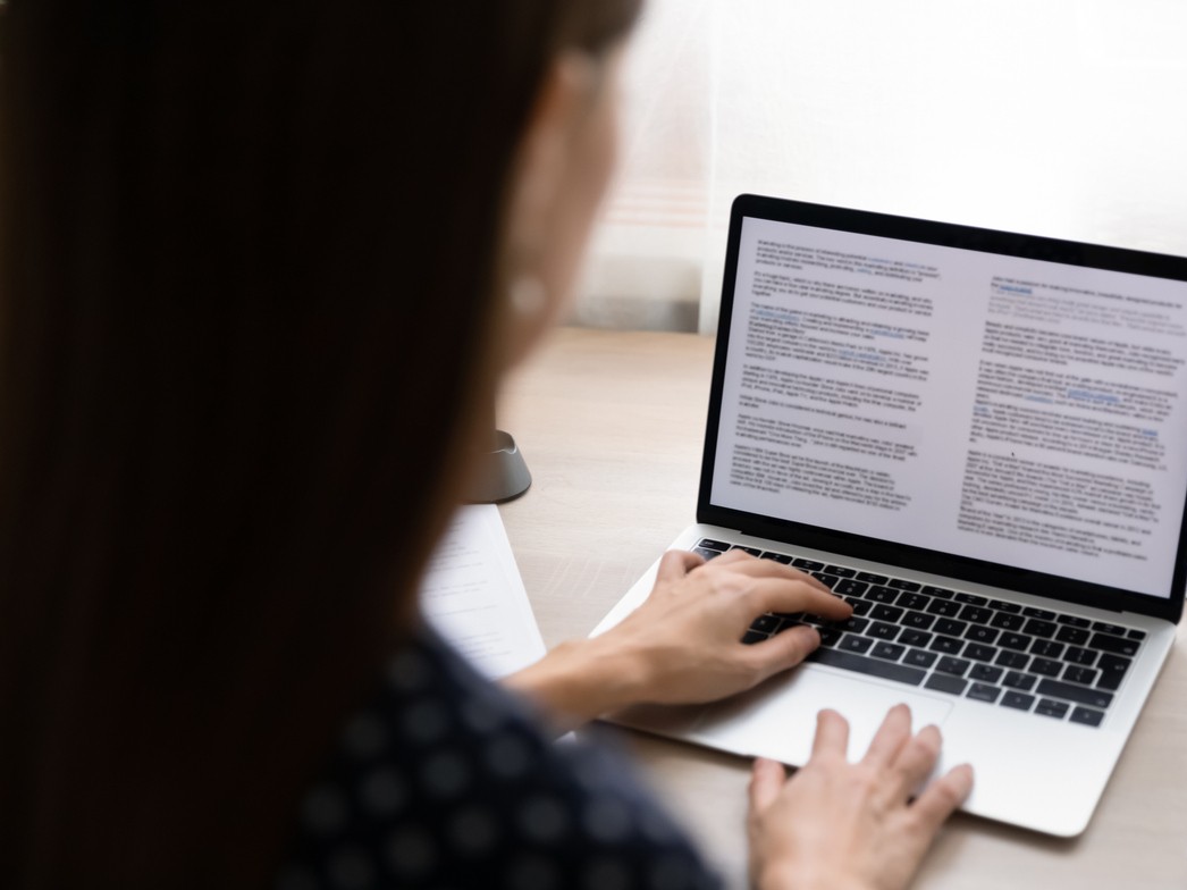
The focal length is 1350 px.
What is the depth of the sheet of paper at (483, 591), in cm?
96.5
